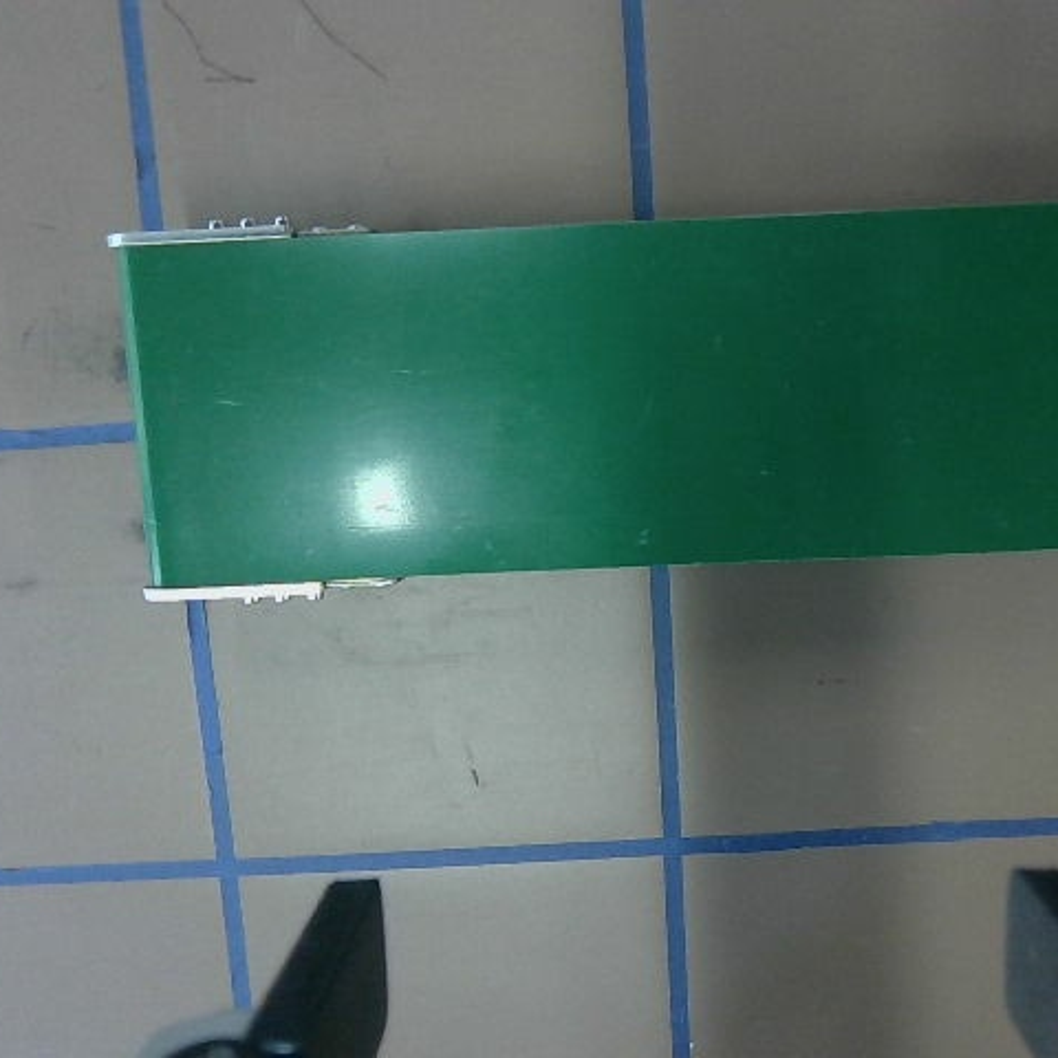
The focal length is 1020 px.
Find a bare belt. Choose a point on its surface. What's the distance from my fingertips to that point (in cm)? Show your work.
Where the fingertips would meet: at (686, 898), depth ~ 16.0 cm
Bare belt: at (779, 373), depth ~ 44.1 cm
Ahead = object depth - fingertip depth = 44.1 - 16.0 = 28.1 cm
Right of the fingertips ~ 6.1 cm
Down from the fingertips ~ -12.5 cm
Total distance = sqrt(ahead**2 + right**2 + down**2) = sqrt(28.1**2 + 6.1**2 + (-12.5)**2) = 31.4 cm
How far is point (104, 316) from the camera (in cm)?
50.8
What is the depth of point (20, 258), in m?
0.504
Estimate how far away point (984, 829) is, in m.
0.541
